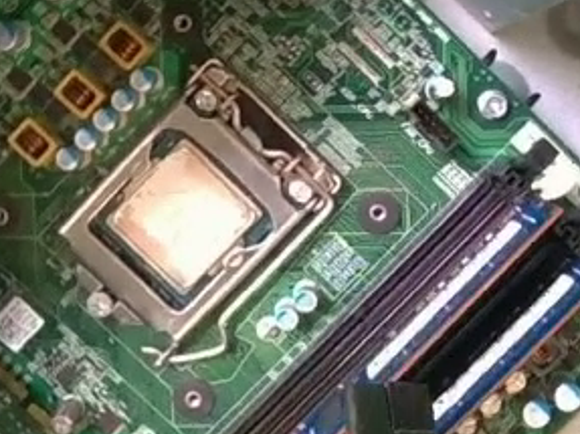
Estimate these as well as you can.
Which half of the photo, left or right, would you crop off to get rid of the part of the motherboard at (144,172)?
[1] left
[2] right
[1]
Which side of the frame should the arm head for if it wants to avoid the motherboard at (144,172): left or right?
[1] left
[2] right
[2]
